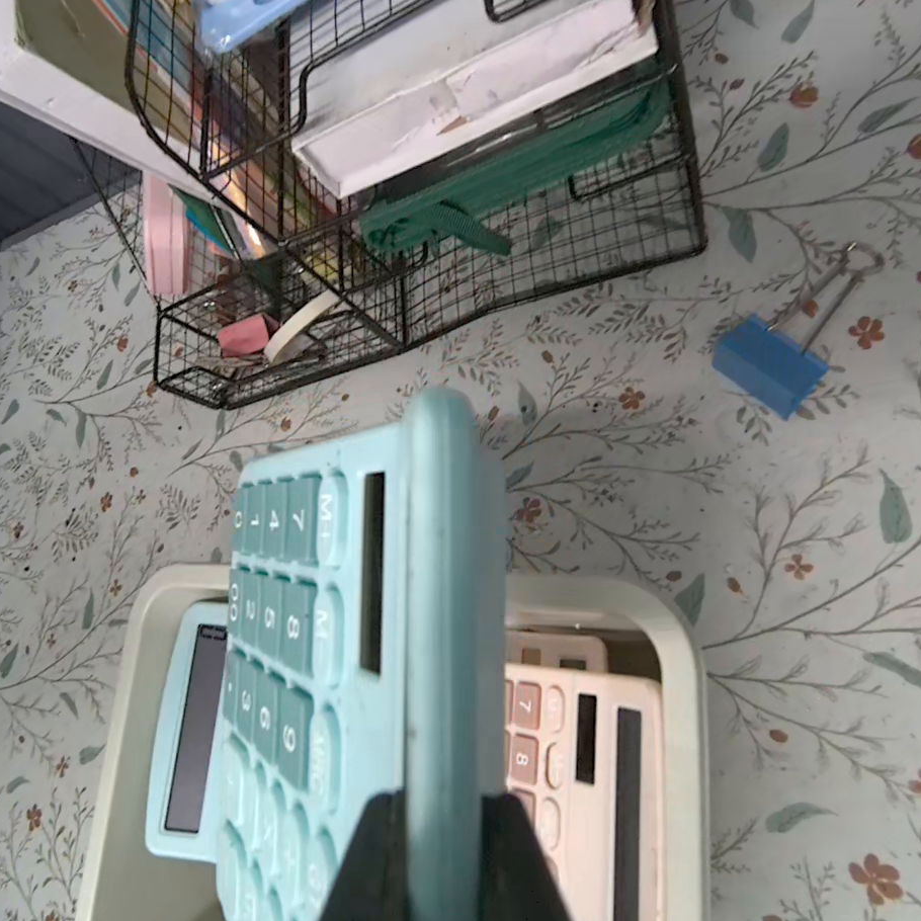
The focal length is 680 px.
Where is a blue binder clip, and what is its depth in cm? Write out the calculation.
Position in the image: (773, 366)
Endpoints: (746, 392), (849, 260)
Size in pixels = √((849 − 746)² + (392 − 260)²) = 167 px
True size ≈ 9.2 cm
Distance from the camera = focal length × true size / size in pixels = 680 × 9.2 / 167 = 37.5 cm
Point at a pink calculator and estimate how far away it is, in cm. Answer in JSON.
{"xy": [584, 721], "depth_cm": 29.3}
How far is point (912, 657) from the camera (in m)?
0.324
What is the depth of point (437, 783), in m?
0.086
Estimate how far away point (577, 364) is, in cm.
44.4
